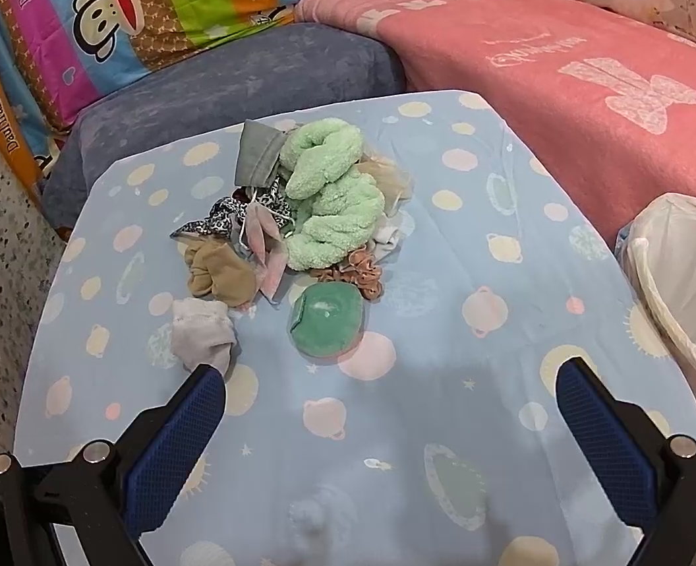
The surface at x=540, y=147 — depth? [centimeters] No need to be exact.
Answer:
Approx. 57 centimeters.
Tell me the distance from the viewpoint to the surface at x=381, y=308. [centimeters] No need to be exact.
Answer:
Approx. 37 centimeters.
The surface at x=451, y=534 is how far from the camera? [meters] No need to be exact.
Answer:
Approx. 0.24 meters.
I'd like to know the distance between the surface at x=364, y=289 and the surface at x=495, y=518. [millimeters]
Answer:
Approx. 226 millimeters.
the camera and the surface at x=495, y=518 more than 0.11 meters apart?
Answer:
Yes.
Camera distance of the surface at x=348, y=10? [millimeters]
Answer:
Approx. 864 millimeters.
